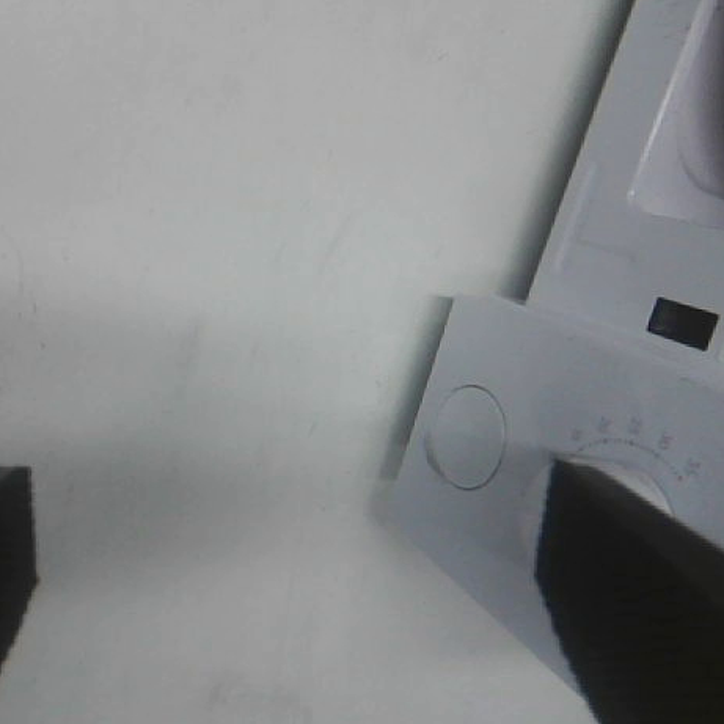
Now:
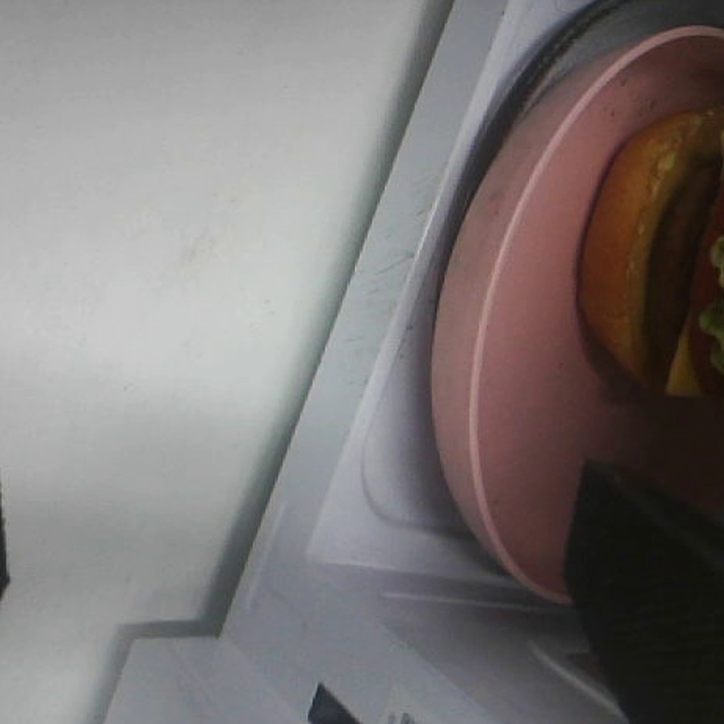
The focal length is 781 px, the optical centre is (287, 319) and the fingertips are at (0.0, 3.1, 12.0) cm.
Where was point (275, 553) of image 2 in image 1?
[589, 206]
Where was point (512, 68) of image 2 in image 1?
out of view
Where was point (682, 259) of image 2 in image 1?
out of view
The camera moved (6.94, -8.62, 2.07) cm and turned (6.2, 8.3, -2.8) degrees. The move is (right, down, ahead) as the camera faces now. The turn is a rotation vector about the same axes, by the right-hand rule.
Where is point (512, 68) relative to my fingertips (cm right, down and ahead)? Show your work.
In image 1: out of view, so can't triangulate
Estimated depth ~ 27.6 cm
Right of the camera = (x - centre x) * depth / focal length = (512 - 287) * 27.6 / 781 = 8.0 cm
Down from the camera = (y - centre y) * depth / focal length = (68 - 319) * 27.6 / 781 = -8.9 cm
From the fingertips = (right, down, depth) - fingertips = (8.0, -8.9, 27.6) - (0.0, 3.1, 12.0) = (8.0, -12.0, 15.6) cm
Would closing now pinch that exact spot? no
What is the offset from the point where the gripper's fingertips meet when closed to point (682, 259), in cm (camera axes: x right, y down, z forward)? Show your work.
In image 1: out of view, so can't triangulate
Estimated depth ~ 27.8 cm
Right of the camera ~ 13.9 cm
Down from the camera ~ -2.1 cm
From the fingertips = (right, down, depth) - fingertips = (13.9, -2.1, 27.8) - (0.0, 3.1, 12.0) = (13.9, -5.2, 15.8) cm
Would closing now pinch that exact spot? no
